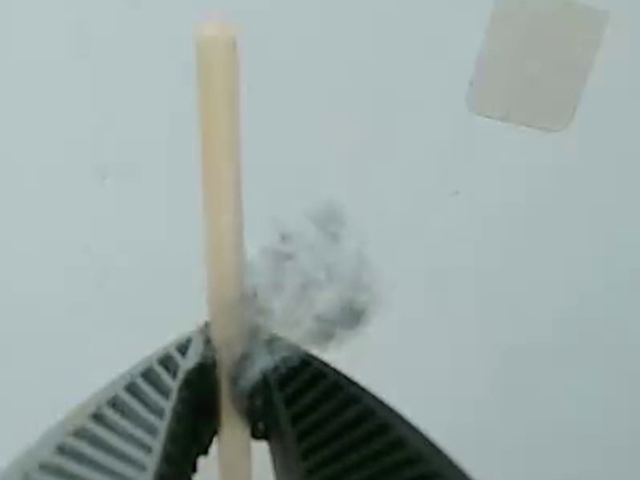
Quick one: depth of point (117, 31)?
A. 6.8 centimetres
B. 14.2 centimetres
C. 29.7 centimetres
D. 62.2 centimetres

C

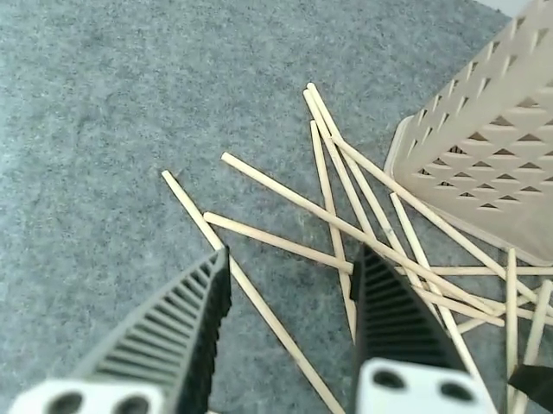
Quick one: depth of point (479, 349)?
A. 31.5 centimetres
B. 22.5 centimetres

B

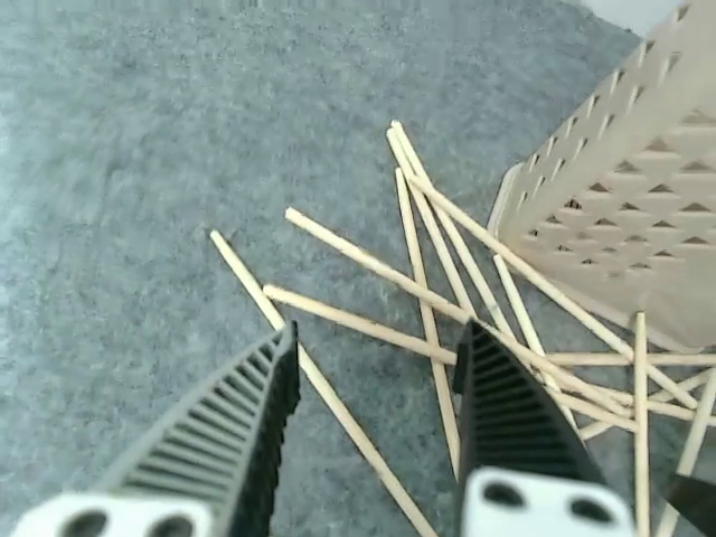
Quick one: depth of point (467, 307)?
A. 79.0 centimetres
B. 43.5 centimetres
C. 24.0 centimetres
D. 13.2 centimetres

C

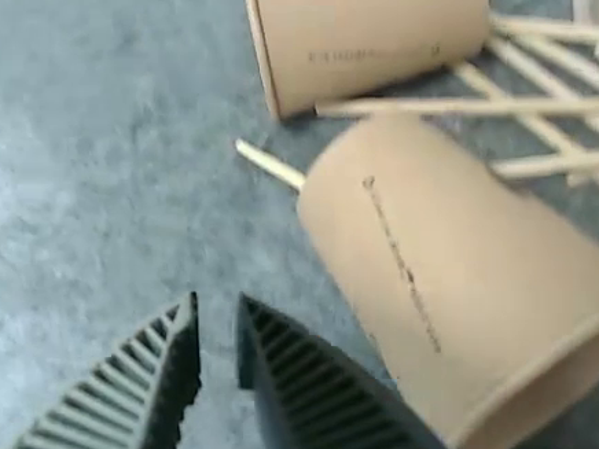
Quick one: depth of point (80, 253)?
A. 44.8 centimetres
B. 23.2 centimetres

B

